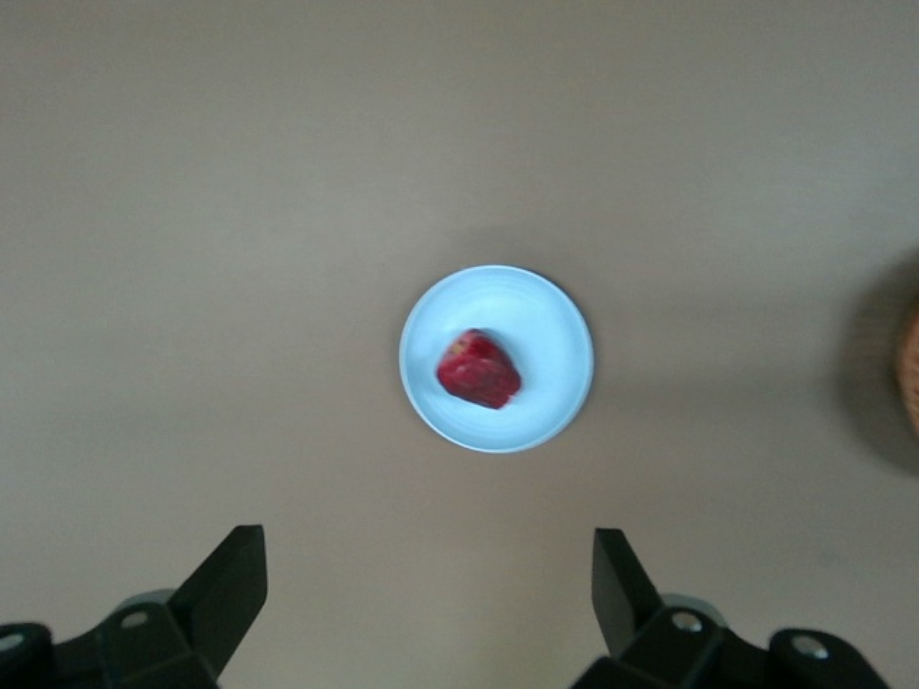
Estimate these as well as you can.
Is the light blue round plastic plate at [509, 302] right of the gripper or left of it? right
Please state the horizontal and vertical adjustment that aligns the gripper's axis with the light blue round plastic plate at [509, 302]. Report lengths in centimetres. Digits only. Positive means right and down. [5.7, -7.6]
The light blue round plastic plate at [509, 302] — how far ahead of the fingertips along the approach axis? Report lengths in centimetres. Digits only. 42.9
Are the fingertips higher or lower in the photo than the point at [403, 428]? lower
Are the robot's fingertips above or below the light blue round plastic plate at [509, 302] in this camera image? below
